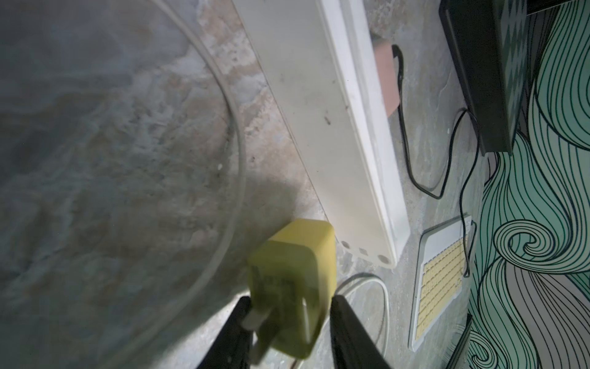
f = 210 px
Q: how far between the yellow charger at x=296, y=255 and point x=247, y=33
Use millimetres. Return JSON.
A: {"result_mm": 93}
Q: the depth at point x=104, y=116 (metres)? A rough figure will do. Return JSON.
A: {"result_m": 0.07}
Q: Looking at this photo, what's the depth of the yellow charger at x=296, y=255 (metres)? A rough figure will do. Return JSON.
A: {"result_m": 0.09}
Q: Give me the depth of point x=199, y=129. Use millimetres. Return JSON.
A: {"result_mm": 85}
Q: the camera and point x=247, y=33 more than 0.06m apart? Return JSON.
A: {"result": true}
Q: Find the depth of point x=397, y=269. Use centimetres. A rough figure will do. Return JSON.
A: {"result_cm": 22}
